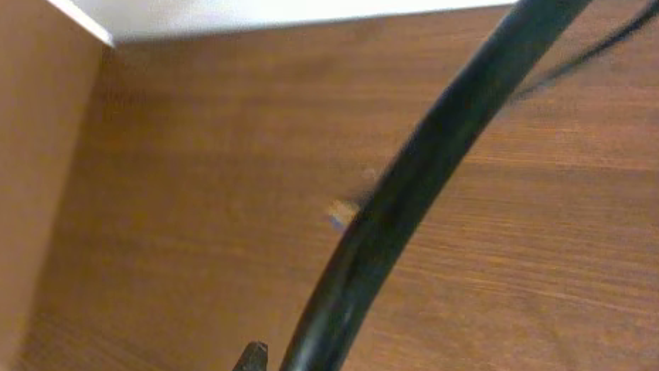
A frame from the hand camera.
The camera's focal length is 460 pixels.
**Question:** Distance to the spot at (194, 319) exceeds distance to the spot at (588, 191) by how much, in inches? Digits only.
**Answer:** 2.3

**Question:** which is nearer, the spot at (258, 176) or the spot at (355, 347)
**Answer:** spot at (355, 347)

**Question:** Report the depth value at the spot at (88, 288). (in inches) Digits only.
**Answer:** 18.7

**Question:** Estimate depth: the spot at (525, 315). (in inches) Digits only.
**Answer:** 13.9

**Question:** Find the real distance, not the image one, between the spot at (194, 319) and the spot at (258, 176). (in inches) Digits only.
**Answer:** 6.0

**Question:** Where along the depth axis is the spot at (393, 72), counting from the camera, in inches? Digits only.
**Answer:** 17.7

